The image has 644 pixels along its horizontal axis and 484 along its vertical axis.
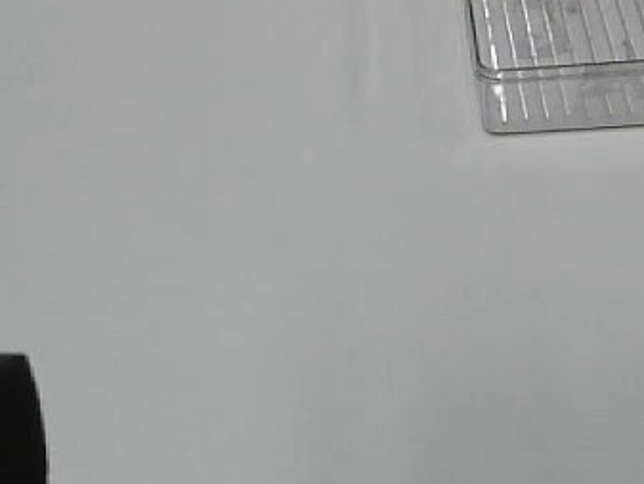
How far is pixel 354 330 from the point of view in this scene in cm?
41.1

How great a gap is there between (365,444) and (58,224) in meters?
0.185

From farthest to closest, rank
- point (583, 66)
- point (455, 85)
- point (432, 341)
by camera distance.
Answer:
point (455, 85) > point (583, 66) > point (432, 341)

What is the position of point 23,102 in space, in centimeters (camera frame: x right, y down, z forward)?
(-15.5, -7.4, 51.2)

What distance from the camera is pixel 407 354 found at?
402mm

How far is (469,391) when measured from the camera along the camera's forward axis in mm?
389

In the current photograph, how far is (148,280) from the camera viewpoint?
0.437 metres

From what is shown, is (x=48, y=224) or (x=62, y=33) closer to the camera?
(x=48, y=224)

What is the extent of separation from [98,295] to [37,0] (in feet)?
0.709

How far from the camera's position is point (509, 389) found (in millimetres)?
387

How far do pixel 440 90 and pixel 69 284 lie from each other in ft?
0.676

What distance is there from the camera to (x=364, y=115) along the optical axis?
48.5 cm

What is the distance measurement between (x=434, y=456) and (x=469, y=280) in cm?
8.3

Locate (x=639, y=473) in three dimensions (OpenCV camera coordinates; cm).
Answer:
(12.2, 8.9, 36.1)

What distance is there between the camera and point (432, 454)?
1.229 ft

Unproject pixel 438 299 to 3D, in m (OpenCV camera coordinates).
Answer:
(0.051, 0.025, 0.416)

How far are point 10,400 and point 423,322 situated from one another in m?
0.305

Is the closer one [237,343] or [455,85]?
[237,343]

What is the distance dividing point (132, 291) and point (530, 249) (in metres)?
0.180

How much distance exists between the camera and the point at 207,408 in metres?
0.398

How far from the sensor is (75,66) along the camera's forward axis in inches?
20.71

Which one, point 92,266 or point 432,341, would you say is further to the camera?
point 92,266

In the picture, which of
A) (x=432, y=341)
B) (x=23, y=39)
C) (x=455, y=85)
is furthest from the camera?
(x=23, y=39)
